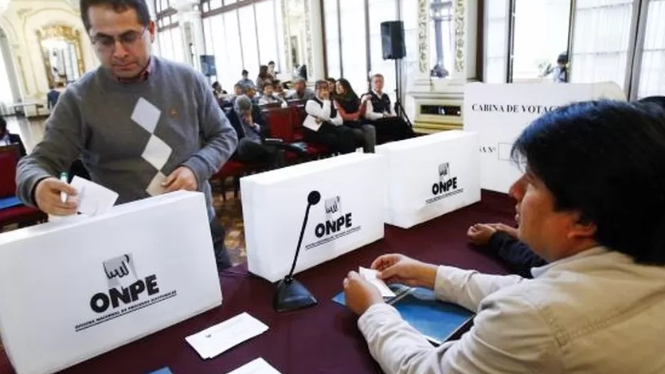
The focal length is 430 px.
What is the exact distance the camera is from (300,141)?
4.90 meters

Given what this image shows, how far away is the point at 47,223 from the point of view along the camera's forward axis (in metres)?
0.77

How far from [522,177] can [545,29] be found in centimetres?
516

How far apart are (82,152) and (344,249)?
0.77 metres

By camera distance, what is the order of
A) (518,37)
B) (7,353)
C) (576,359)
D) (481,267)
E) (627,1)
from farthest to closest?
(518,37), (627,1), (481,267), (7,353), (576,359)

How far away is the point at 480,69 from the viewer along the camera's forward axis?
5559 mm

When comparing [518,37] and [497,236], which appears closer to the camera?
[497,236]

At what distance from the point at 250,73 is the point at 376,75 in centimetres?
501

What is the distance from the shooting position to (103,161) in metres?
1.16

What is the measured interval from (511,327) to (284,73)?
859 cm

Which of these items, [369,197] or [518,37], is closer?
[369,197]

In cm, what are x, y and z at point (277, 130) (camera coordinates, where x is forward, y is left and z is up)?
(466, 60, 62)

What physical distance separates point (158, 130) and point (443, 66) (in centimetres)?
532

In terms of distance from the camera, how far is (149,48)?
116 centimetres

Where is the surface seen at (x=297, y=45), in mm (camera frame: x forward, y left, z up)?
(7929, 652, 2624)

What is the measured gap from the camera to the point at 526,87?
4.83ft

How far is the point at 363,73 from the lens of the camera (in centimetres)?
725

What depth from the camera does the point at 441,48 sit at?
5.85m

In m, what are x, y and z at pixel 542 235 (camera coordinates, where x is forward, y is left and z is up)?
(0.63, -0.30, -0.07)

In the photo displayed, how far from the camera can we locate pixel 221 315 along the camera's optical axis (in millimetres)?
926

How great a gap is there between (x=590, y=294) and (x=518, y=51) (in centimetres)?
540

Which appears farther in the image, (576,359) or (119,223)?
(119,223)

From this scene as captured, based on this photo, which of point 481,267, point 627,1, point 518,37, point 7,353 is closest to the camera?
point 7,353
